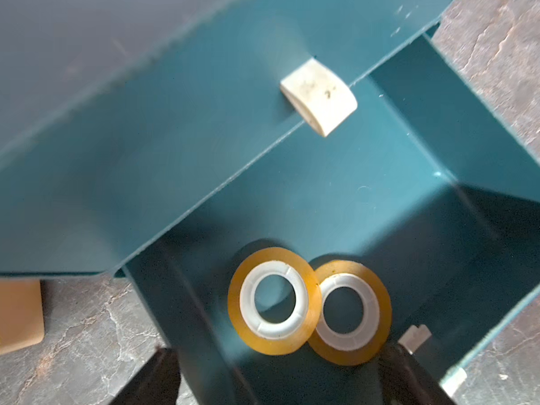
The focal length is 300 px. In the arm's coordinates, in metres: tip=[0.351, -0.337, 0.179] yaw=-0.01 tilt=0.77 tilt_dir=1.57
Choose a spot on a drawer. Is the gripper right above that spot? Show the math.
Drawer: at (421, 194)
Spot straight below the gripper: (280, 328)
Error right in the image ~ 0.093 m
Error up in the image ~ 0.076 m
Image right, in the arm's axes = (cos(yaw), sin(yaw)) = (cos(-0.01), sin(-0.01)) = (1.000, -0.010)
Image up, in the arm's axes = (-sin(yaw), cos(yaw)) = (0.010, 1.000)
Move = error right * image right + error up * image up = 0.093 * (1.000, -0.010) + 0.076 * (0.010, 1.000) = (0.094, 0.075) m
Goal = tip + move = (0.351, -0.337) + (0.094, 0.075) = (0.445, -0.262) m
Distance to move = sqrt(0.094**2 + 0.075**2) = 0.120 m
Lined up (within 0.02 m)? 0.120 >= 0.02, so no
